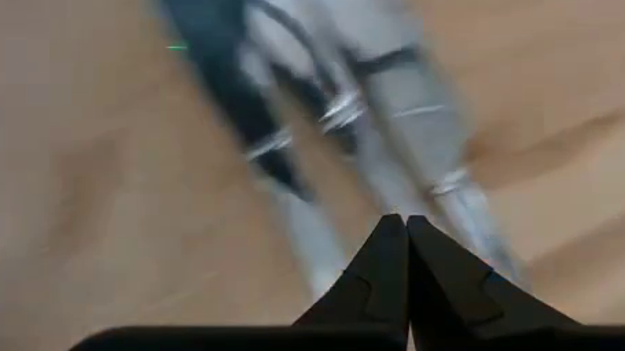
- Check if the surface at (206, 28) is closer to camera than the surface at (622, 117). (yes/no)
- yes
- Check if the surface at (32, 69) is closer to camera than the surface at (285, 196). (yes/no)
- yes
- Check if the surface at (69, 28) is closer to camera than the surface at (525, 100). (yes/no)
- yes
- If I'm looking through this camera, how far away is the surface at (213, 21)?
- 10.7 cm from the camera.
- Please determine how far apart the surface at (69, 28) and the surface at (213, 21) are.
- approx 3.0 cm
- What's the 3D distance the surface at (32, 69) to the surface at (285, 196)?
- Best guess: 6.6 cm.
